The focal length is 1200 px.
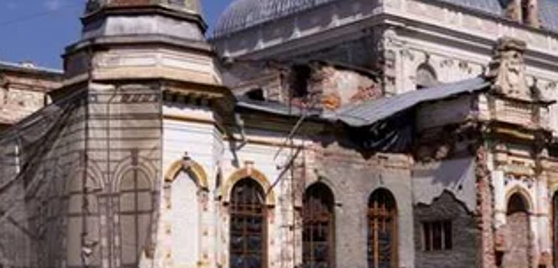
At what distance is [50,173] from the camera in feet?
85.3

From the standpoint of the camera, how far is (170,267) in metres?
25.1

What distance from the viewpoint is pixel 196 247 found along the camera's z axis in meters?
25.6

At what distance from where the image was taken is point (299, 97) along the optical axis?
1357 inches

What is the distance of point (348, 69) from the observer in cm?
3546

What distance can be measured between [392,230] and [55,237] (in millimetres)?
9528

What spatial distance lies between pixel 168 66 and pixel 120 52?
1060 millimetres

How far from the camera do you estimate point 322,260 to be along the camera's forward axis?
1162 inches

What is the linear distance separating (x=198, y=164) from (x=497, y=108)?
8.67 m

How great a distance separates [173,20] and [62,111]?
3144 mm

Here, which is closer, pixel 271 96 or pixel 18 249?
pixel 18 249

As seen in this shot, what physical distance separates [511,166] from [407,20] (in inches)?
344

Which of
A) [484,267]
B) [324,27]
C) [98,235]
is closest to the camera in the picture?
[98,235]

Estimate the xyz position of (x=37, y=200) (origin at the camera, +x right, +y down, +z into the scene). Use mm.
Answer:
(-5304, 1458, 26341)

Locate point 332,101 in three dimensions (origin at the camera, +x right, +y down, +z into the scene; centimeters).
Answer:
(155, -94, 3441)

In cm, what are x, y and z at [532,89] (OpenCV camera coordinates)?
(686, -122, 3234)

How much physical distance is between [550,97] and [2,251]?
73.2 feet

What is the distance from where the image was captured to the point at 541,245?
1225 inches

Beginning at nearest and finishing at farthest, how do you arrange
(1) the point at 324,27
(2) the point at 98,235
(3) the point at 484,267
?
(2) the point at 98,235 < (3) the point at 484,267 < (1) the point at 324,27

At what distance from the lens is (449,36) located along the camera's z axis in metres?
39.3

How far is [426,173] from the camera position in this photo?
102 ft

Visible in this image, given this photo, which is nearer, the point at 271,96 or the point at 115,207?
the point at 115,207

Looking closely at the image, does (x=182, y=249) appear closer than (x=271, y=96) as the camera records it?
Yes
